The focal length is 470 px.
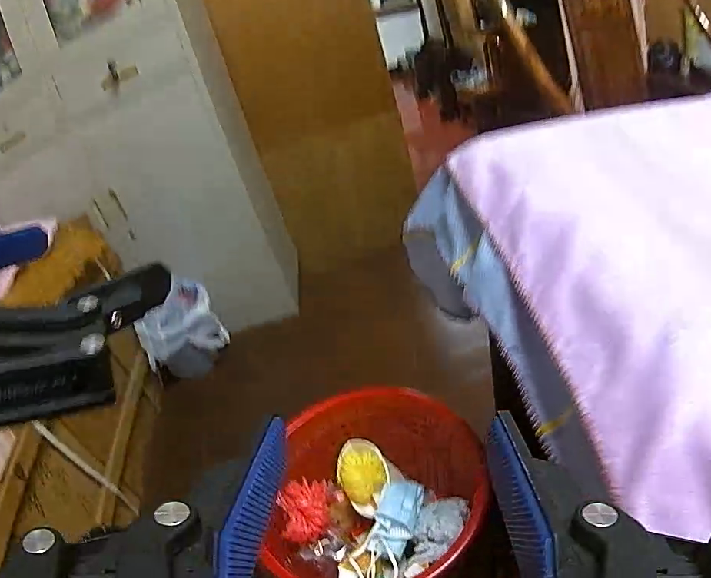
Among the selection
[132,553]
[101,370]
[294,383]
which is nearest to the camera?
[132,553]

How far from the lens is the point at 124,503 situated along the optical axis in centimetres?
99.3

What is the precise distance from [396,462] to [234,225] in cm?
105.8

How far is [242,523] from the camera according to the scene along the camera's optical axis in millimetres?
80

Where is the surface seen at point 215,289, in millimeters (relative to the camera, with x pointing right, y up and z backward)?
(-451, 0, -1483)

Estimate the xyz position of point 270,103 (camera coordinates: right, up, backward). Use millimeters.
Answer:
(-301, 646, -1550)

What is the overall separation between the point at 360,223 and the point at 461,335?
0.69m

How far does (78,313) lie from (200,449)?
46.45 inches

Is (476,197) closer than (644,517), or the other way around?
(644,517)

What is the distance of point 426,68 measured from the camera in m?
3.64

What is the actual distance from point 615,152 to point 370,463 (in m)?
0.34

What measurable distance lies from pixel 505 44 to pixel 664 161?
3.18 m

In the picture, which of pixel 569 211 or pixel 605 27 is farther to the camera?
pixel 605 27

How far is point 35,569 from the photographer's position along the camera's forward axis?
0.06 meters

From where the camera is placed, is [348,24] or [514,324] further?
[348,24]

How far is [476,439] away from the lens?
1.225 feet

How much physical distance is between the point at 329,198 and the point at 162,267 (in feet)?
5.27

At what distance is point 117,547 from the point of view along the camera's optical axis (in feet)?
0.23

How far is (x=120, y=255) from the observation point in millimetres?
1351

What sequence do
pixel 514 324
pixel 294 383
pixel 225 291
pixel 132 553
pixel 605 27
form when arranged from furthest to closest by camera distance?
pixel 225 291
pixel 294 383
pixel 605 27
pixel 514 324
pixel 132 553

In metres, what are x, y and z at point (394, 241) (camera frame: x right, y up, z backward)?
(0.154, 0.187, -1.866)

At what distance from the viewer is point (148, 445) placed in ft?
3.94

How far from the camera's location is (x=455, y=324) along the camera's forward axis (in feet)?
4.45
